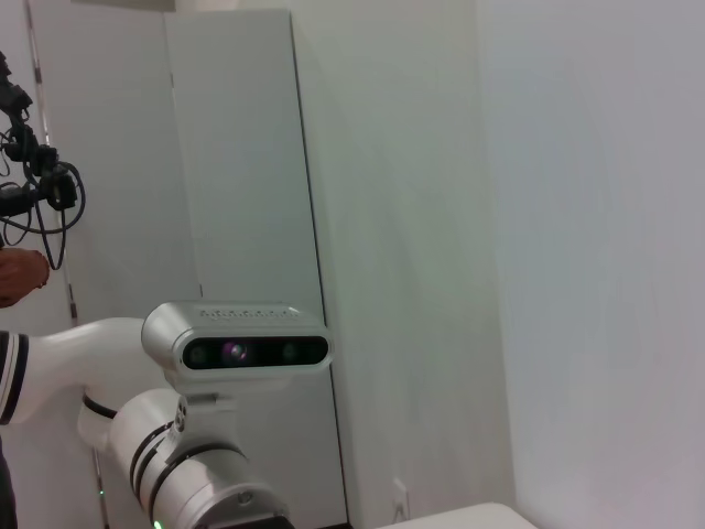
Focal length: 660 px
[request] Find the distance between the surface at [270, 34] and the camera. (Unit: m) Roughly is fine.
[reply] Its depth is about 1.9 m.
[request] Which of these two is further from the camera: the surface at [421, 321], the surface at [292, 25]?
[reply] My answer is the surface at [292, 25].
[request] depth from camera for the surface at [380, 435]
(Unit: m) Roughly is fine.
[reply] Estimated at 1.7 m.
[request] Tell me if the surface at [284, 429] is farther away than the surface at [507, 98].
[reply] Yes.
[request] I need to know: is the surface at [553, 500] over 2 m from the camera?
[reply] No.
